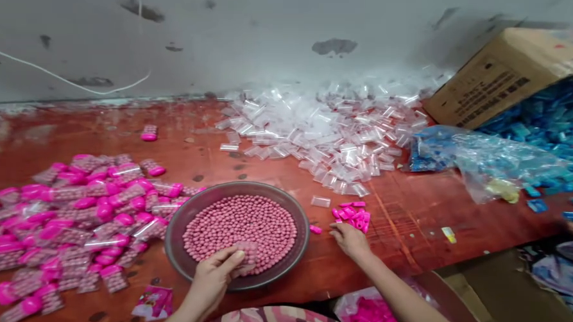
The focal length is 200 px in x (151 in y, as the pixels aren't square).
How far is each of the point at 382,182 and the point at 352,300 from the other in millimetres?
471

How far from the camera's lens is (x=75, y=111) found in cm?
70.0

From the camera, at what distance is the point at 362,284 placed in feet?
1.485

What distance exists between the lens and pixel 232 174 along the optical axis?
2.013ft

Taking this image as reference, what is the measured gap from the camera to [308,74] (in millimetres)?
873

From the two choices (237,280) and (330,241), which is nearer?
(237,280)

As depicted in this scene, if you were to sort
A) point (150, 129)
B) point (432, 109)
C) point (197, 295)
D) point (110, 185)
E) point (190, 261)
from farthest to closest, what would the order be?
point (432, 109) → point (150, 129) → point (110, 185) → point (190, 261) → point (197, 295)

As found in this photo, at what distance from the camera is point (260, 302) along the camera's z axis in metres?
0.413

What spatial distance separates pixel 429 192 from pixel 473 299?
2.515 feet

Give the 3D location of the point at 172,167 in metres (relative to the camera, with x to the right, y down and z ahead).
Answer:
(-0.339, 0.029, 0.616)

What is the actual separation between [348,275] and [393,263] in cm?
14.2

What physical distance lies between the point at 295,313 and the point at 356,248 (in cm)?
19.2

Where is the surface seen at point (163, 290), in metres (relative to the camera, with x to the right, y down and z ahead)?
(-0.279, 0.392, 0.415)

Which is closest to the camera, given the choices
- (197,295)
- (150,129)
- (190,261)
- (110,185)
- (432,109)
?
(197,295)

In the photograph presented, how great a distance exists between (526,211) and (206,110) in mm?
1239

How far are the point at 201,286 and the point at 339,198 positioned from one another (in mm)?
438

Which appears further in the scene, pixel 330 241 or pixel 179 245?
pixel 330 241

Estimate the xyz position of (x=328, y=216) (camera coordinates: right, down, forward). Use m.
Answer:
(0.124, 0.216, 0.551)

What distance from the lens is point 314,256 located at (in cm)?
48.0

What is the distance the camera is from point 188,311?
0.786 ft

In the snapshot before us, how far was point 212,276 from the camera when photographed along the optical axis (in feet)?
0.901

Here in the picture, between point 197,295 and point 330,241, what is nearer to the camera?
point 197,295

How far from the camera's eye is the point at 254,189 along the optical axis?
0.512 meters
